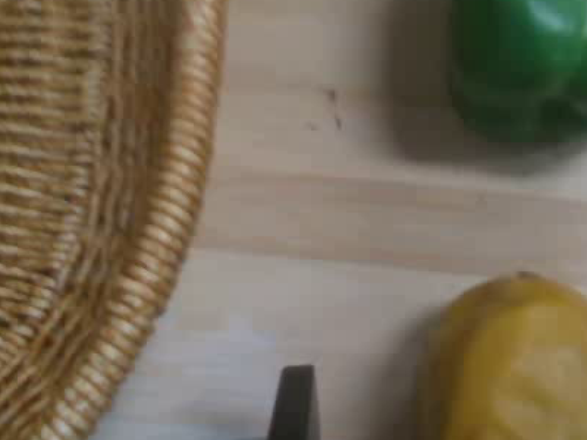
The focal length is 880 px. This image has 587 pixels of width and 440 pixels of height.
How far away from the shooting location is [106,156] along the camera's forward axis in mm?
249

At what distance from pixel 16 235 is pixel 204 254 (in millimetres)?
51

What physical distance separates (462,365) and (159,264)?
0.069 metres

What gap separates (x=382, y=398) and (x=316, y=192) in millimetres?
60

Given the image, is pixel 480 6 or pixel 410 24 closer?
pixel 480 6

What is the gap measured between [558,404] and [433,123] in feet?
0.323

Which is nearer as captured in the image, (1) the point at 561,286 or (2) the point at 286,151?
(1) the point at 561,286

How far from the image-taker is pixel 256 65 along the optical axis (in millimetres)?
259

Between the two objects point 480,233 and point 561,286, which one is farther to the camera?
point 480,233

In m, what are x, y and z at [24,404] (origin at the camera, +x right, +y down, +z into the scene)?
(-0.069, 0.047, 0.232)

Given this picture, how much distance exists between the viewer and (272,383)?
237 millimetres

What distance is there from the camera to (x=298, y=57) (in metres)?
0.258

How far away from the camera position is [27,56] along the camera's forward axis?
0.850ft

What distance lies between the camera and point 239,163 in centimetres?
25.3

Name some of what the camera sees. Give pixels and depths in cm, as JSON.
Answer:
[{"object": "wooden cutting board", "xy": [319, 222], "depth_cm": 24.7}, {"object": "yellow fruit", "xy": [537, 398], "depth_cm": 17.9}, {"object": "green bell pepper", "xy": [581, 3], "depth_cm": 19.2}, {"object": "wicker basket", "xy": [25, 178], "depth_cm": 25.1}]

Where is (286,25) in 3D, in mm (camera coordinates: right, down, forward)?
(-2, -57, 261)

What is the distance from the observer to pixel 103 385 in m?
0.193

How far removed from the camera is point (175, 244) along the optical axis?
0.194 metres
